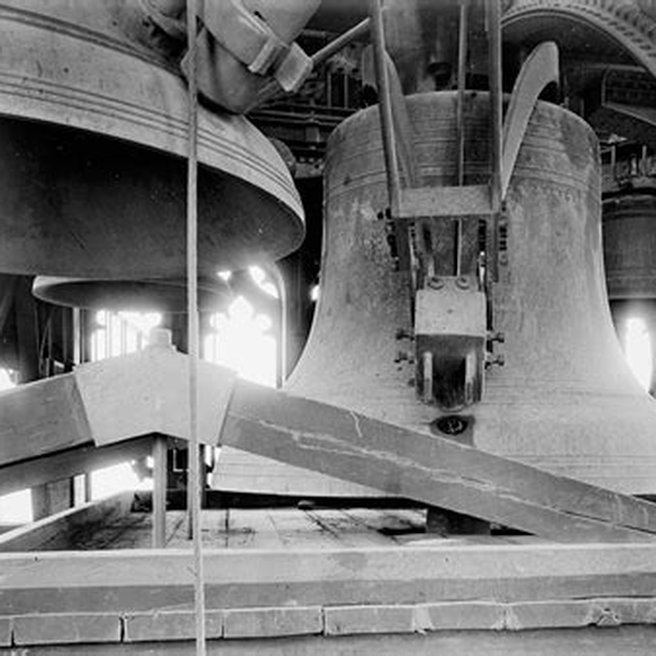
less depth (point x=468, y=559 vs point x=575, y=444) = Point x=468, y=559.
less depth (the wooden beam near x=446, y=472 vs point x=76, y=22) = Point x=76, y=22.
less depth (point x=446, y=170 vs the wooden support post near x=160, y=493) = The wooden support post near x=160, y=493.
